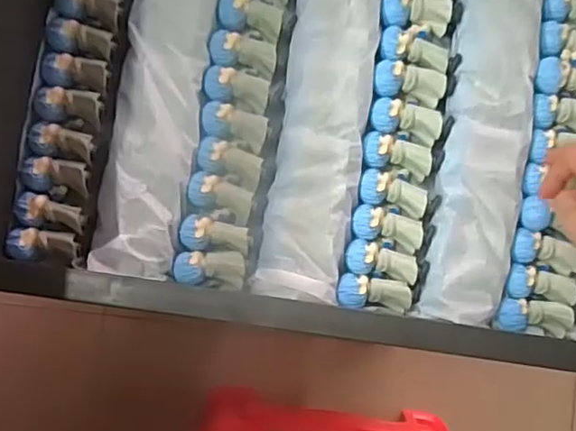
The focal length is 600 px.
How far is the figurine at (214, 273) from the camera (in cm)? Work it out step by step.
Opposite edges: (171, 269), (246, 272)
Physical size ~ 5.8 cm
Apparent size = sqrt((246 - 171)**2 + (272 - 269)**2) = 75 px
Distance from the camera = focal length * physical size / apparent size = 600 * 5.8 / 75 = 46.4 cm
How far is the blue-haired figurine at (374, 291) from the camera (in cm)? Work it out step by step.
Opposite edges: (336, 288), (413, 301)
Physical size ~ 6.0 cm
Apparent size = sqrt((413 - 336)**2 + (301 - 288)**2) = 78 px
Distance from the camera = focal length * physical size / apparent size = 600 * 6.0 / 78 = 46.2 cm
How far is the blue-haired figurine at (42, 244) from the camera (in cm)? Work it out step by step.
Opposite edges: (5, 242), (79, 250)
Physical size ~ 5.6 cm
Apparent size = sqrt((79 - 5)**2 + (250 - 242)**2) = 74 px
Distance from the camera = focal length * physical size / apparent size = 600 * 5.6 / 74 = 45.4 cm
